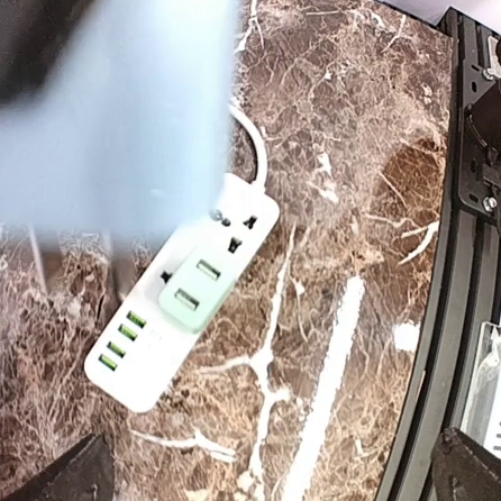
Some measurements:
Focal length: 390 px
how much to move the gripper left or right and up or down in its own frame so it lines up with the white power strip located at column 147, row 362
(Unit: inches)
left by 2.9, down by 2.2
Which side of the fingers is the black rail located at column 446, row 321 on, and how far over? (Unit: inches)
right by 5.4
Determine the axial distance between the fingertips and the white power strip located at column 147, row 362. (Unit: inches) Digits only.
4.1
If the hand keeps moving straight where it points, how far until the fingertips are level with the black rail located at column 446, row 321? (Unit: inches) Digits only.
6.9
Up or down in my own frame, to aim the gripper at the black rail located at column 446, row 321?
down
